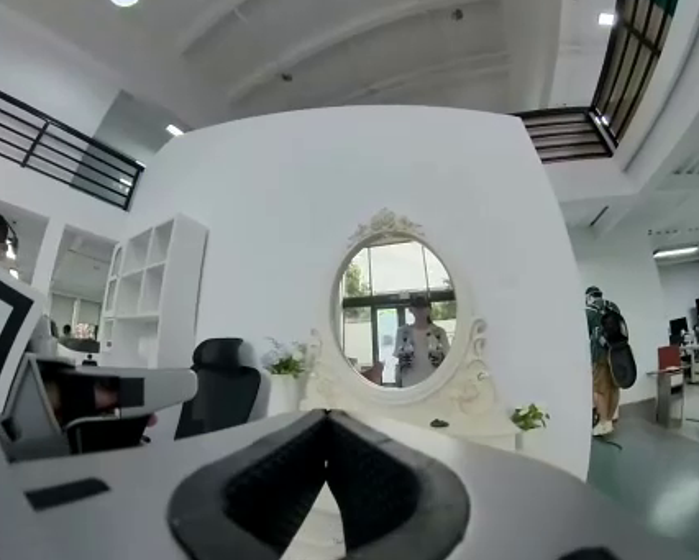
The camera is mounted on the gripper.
Looking at the point at <402, 278> and the point at <112, 197>, the one further back is the point at <112, 197>.
Subtracting the depth of the point at <468, 261> from that of the point at <251, 179> gives 61.3 cm.
The estimated depth of the point at <250, 342> from the camera is 111.1 cm.
